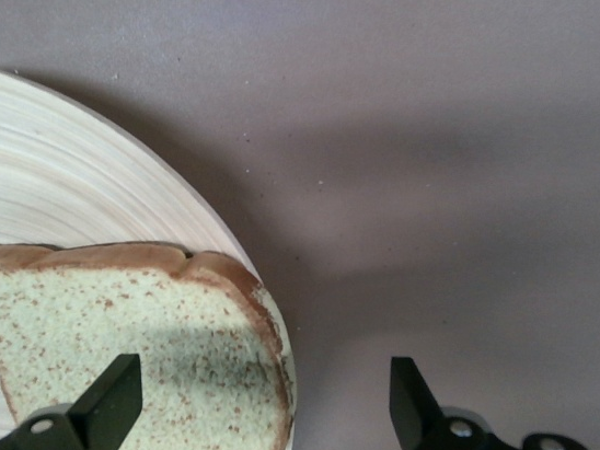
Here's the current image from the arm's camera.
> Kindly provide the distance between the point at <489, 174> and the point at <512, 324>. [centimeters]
8.3 centimeters
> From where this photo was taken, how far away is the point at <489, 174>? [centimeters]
20.2 centimeters
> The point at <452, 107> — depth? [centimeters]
19.3 centimeters
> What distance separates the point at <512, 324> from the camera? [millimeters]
226 millimeters
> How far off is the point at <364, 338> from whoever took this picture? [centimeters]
22.7 centimeters
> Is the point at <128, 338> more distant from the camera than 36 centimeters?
no
